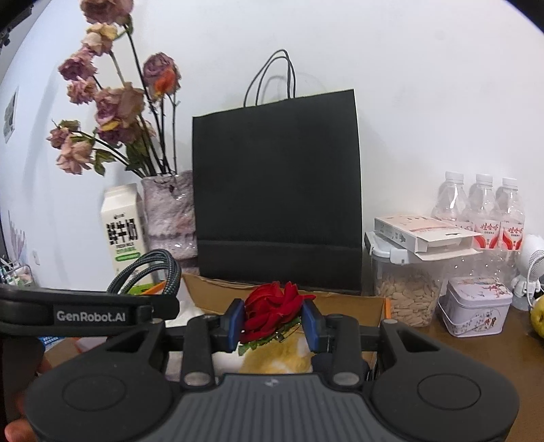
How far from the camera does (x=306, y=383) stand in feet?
0.182

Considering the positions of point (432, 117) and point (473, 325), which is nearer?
point (473, 325)

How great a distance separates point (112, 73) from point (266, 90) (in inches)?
19.34

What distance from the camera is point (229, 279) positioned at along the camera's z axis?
0.384 m

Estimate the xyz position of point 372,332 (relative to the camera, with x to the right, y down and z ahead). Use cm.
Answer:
(3.9, 3.4, 9.0)

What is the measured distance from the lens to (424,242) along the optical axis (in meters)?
0.248

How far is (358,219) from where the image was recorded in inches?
11.45

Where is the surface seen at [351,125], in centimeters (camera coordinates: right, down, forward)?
(9.1, -13.9, 25.9)

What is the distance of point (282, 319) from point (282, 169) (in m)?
0.229

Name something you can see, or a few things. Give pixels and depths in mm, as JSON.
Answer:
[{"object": "flat white carton", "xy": [424, 234], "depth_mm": 254}, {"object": "tall black paper bag", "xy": [277, 190], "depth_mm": 324}, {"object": "small tin", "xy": [474, 306], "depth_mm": 251}]

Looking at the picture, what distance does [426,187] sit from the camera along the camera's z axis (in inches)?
13.90

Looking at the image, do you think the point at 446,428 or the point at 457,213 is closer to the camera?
the point at 446,428

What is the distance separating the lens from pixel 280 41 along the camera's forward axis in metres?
0.348

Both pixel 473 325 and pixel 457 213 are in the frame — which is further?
pixel 457 213

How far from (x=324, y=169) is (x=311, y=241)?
9.4cm

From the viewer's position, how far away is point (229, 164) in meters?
0.339

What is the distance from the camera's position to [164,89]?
0.220 meters

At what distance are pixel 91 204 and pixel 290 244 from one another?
2.177ft
